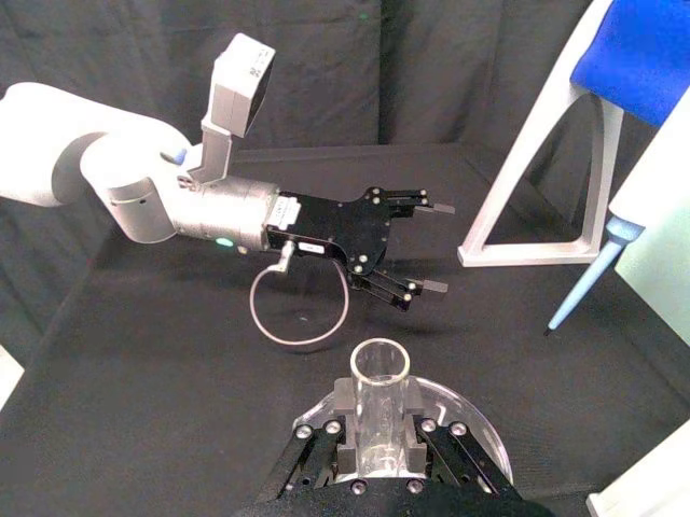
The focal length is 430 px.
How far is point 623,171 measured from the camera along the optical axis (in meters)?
0.682

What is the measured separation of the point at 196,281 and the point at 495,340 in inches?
12.29

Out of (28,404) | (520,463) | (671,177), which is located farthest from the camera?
(28,404)

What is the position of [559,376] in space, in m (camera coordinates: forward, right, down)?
(0.367, 0.187, 0.102)

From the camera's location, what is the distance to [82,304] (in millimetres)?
429

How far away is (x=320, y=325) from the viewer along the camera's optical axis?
407 millimetres

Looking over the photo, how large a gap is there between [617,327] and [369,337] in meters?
0.246

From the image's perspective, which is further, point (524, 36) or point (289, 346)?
point (524, 36)

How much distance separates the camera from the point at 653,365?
379 millimetres

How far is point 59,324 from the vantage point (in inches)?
16.08

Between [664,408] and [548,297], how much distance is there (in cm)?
13.9

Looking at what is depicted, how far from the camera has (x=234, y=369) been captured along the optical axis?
0.368 m

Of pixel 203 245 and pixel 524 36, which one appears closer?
pixel 203 245

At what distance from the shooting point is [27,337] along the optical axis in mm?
1023

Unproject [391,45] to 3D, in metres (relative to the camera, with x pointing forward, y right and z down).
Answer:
(0.667, 0.075, -0.338)

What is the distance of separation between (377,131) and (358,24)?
0.176 m

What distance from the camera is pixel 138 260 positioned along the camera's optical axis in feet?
1.598

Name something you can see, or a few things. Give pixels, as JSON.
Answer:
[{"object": "test tube", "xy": [380, 373]}]
